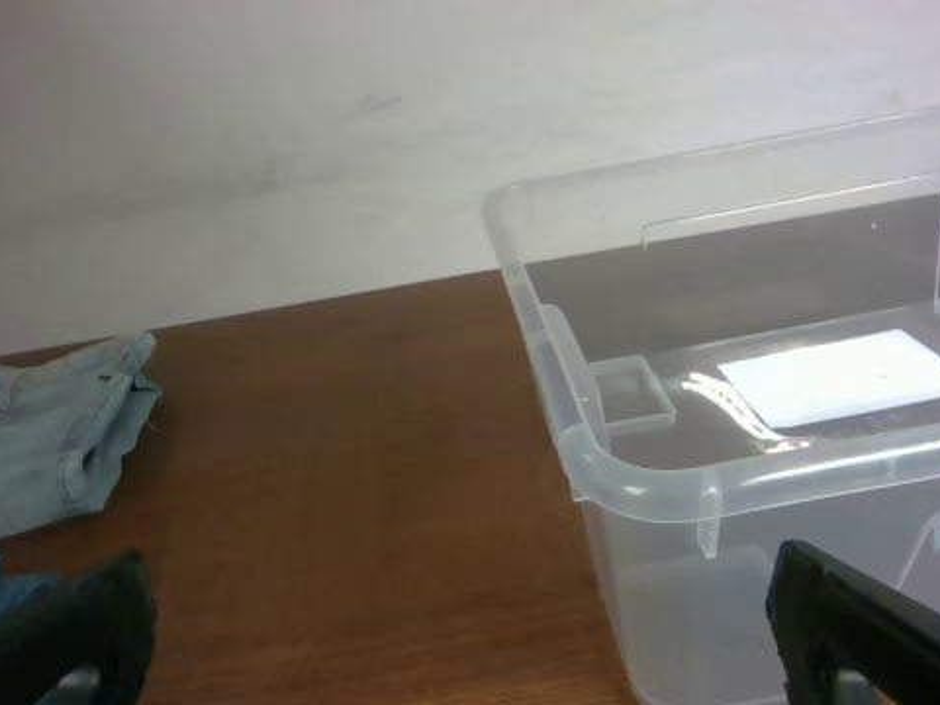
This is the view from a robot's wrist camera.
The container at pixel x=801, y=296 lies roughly 41.4 centimetres from the fingertips.
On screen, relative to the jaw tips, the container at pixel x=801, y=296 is higher.
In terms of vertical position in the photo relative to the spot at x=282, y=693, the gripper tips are further up.
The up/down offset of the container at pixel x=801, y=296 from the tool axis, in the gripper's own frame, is 8.2 centimetres down.
